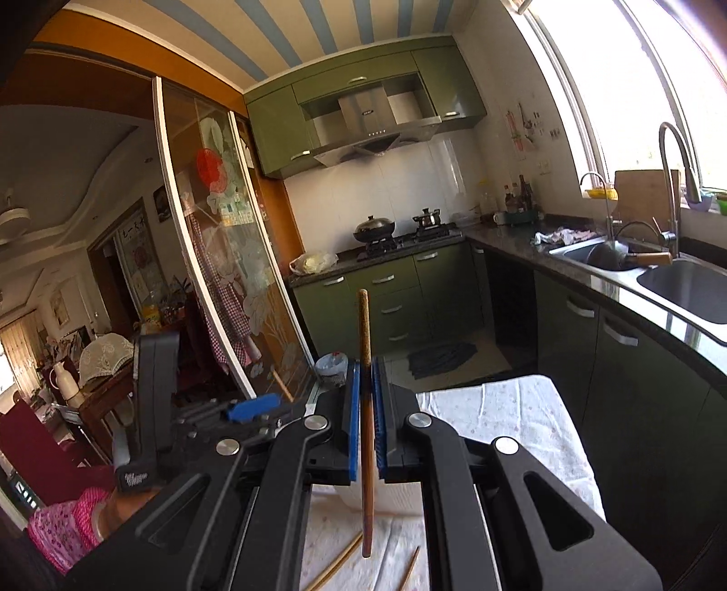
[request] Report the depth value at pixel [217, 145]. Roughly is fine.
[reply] Approximately 1.3m
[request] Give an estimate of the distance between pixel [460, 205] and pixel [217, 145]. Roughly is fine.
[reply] Approximately 1.9m
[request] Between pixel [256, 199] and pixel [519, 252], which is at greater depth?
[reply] Pixel [256, 199]
